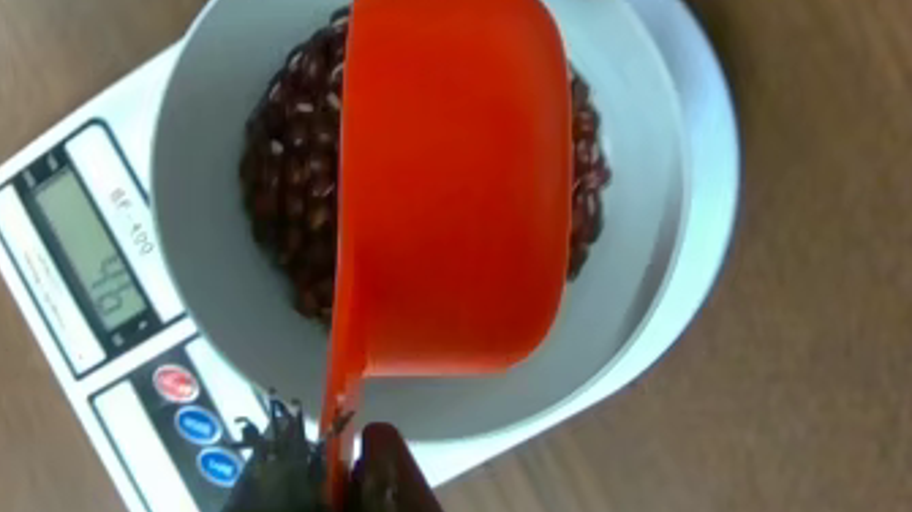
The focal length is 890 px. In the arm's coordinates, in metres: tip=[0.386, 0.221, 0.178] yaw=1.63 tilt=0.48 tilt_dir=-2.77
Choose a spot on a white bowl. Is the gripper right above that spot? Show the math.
White bowl: at (654, 172)
Where the gripper would land: (442, 270)
Error right in the image ≈ 0.051 m
Error up in the image ≈ 0.031 m
Image right, in the arm's axes = (cos(yaw), sin(yaw)) = (cos(1.63), sin(1.63)) = (-0.059, 0.998)
Image up, in the arm's axes = (-sin(yaw), cos(yaw)) = (-0.998, -0.059)
Move = error right × image right + error up × image up = 0.051 × (-0.059, 0.998) + 0.031 × (-0.998, -0.059) = (-0.034, 0.049) m
New position = tip + move = (0.386, 0.221) + (-0.034, 0.049) = (0.352, 0.270) m
Distance to move = √((-0.034)² + 0.049²) = 0.060 m
Lined up (within 0.02 m)? 0.060 ≥ 0.02, so no
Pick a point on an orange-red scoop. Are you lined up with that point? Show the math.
Orange-red scoop: at (456, 172)
Where the gripper would land: (442, 270)
Error right in the image ≈ 0.011 m
Error up in the image ≈ 0.031 m
Image right, in the arm's axes = (cos(yaw), sin(yaw)) = (cos(1.63), sin(1.63)) = (-0.059, 0.998)
Image up, in the arm's axes = (-sin(yaw), cos(yaw)) = (-0.998, -0.059)
Move = error right × image right + error up × image up = 0.011 × (-0.059, 0.998) + 0.031 × (-0.998, -0.059) = (-0.032, 0.009) m
New position = tip + move = (0.386, 0.221) + (-0.032, 0.009) = (0.354, 0.230) m
Distance to move = √((-0.032)² + 0.009²) = 0.033 m
Lined up (within 0.02 m)? 0.033 ≥ 0.02, so no
